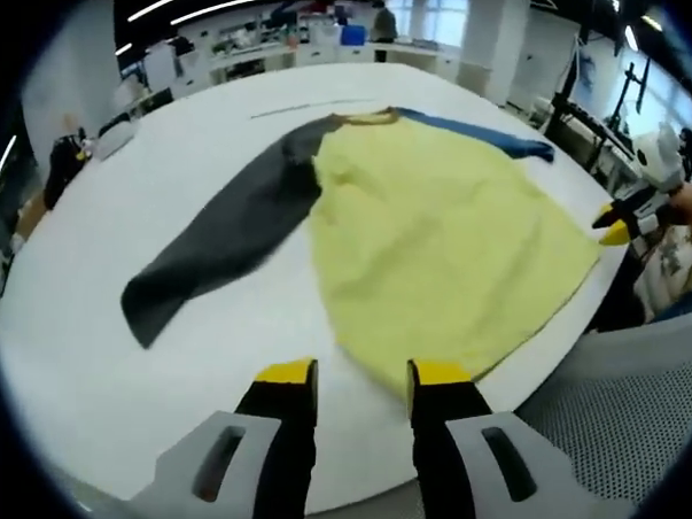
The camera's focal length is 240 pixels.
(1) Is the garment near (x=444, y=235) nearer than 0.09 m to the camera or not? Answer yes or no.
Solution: no
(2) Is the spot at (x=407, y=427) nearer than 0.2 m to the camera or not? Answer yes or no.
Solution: yes
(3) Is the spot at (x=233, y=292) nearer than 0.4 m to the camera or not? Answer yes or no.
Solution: yes
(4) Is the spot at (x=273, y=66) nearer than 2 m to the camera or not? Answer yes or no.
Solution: no
